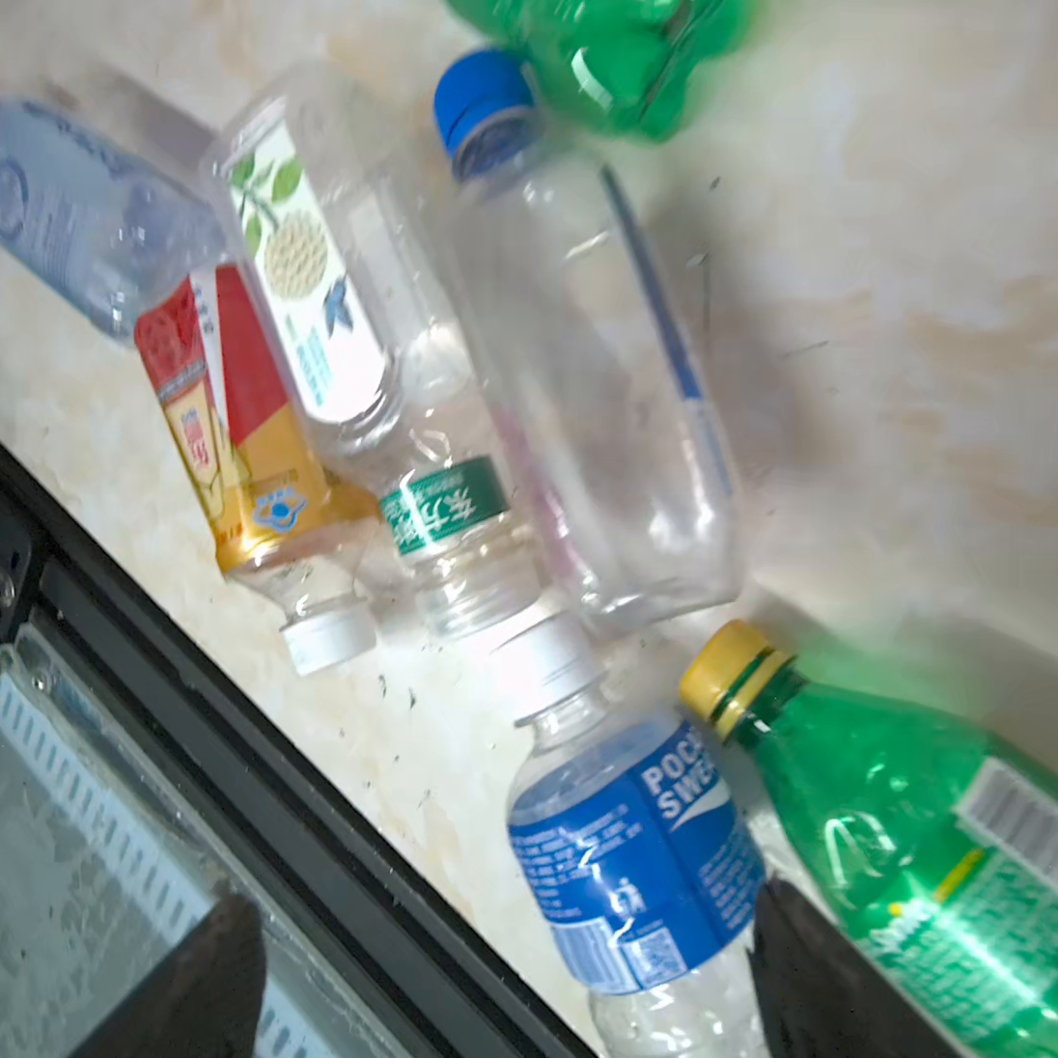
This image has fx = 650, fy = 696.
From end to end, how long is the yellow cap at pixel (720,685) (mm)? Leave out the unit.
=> 28
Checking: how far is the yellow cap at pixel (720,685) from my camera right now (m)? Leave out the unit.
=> 0.180
